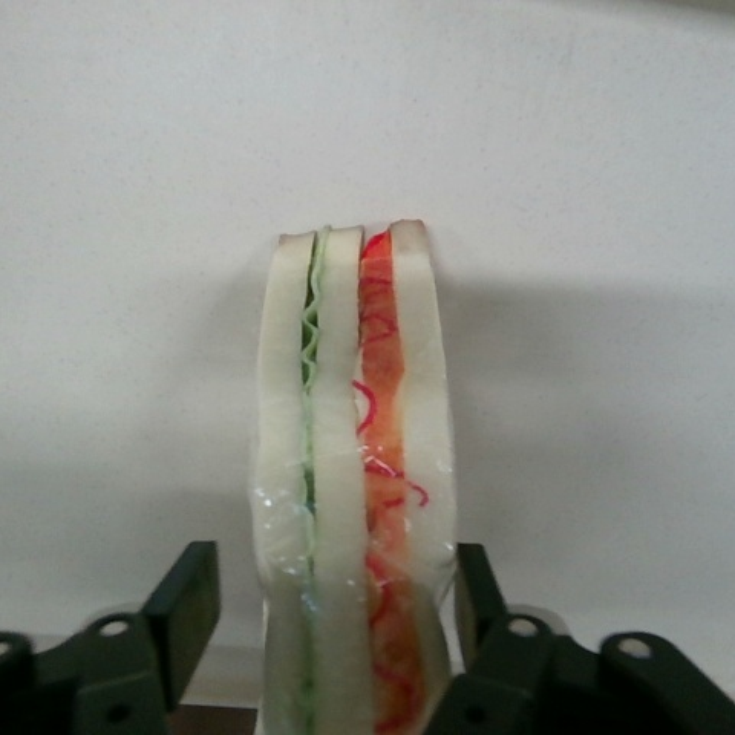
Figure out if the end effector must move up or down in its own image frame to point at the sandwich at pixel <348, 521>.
Up.
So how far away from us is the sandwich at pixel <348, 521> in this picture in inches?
5.3 in.
